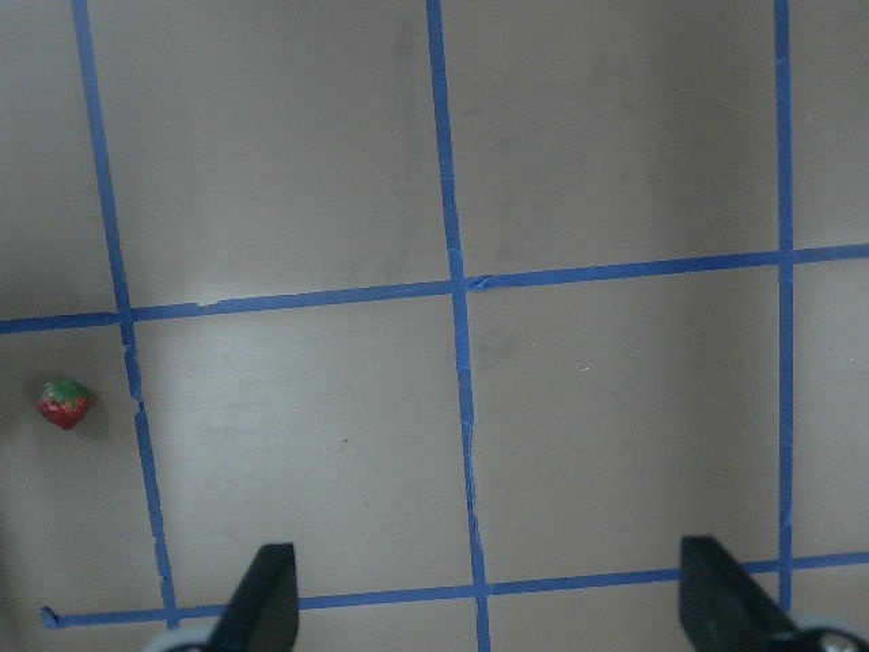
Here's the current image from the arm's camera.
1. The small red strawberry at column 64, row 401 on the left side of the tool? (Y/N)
Y.
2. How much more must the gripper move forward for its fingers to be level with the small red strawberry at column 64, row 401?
27.7 centimetres.
